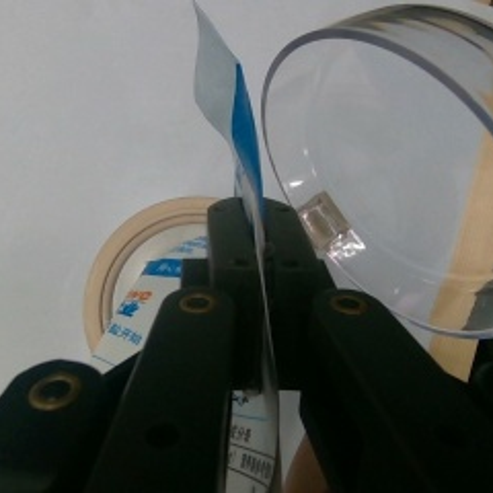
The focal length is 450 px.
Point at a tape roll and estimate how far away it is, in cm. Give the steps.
Location: (179, 212)
Endpoints: (82, 314), (187, 198)
Size in pixels = √((187 - 82)² + (314 - 198)²) = 156 px
Physical size ≈ 5.5 cm
Depth = focal length · physical size / size in pixels = 450 · 5.5 / 156 = 15.9 cm
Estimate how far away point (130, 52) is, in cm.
25.6
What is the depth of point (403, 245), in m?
0.14
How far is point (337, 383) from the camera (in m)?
0.07
